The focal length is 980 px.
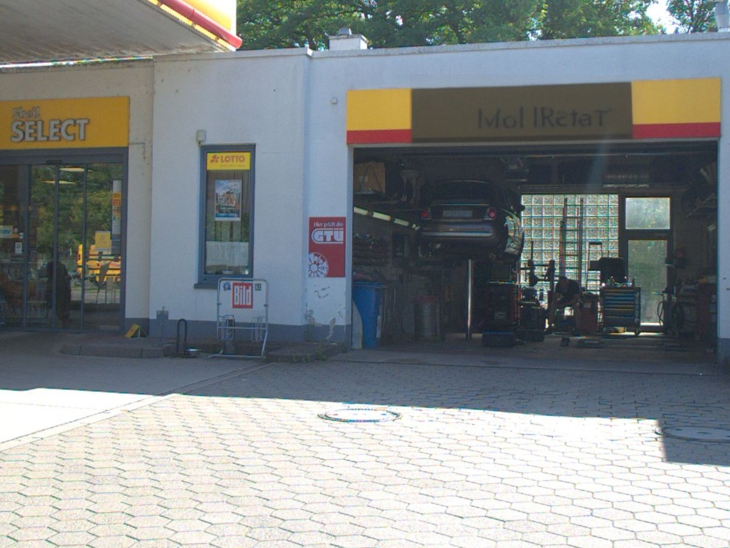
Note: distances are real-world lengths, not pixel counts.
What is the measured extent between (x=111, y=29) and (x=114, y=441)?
27.2 feet

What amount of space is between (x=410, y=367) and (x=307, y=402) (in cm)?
336

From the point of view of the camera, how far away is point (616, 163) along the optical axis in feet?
75.2

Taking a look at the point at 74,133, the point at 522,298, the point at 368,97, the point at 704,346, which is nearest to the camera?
the point at 368,97

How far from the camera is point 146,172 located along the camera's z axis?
1622cm

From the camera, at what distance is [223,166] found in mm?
15684

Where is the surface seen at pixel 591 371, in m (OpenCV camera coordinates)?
(2.96, 1.21, 13.07)

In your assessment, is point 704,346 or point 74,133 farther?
point 704,346

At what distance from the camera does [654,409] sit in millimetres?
9988

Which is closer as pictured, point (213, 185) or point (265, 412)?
point (265, 412)

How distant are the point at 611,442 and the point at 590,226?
15.7 metres

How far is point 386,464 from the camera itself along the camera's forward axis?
730 centimetres

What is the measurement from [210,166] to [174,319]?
7.92ft

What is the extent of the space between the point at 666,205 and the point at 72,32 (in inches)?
555

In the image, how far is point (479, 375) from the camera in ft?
41.3

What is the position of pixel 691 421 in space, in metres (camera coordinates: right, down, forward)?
(3.01, 1.30, 9.31)

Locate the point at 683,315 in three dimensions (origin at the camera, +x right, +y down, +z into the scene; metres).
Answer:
(6.54, 0.80, 20.60)

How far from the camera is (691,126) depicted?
1420 centimetres

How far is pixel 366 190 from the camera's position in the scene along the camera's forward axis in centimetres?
1680

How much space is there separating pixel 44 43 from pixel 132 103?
170 cm

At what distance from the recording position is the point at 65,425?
8.78 m

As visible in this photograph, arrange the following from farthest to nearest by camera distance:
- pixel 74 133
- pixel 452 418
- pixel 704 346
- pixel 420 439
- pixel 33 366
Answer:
pixel 704 346 → pixel 74 133 → pixel 33 366 → pixel 452 418 → pixel 420 439
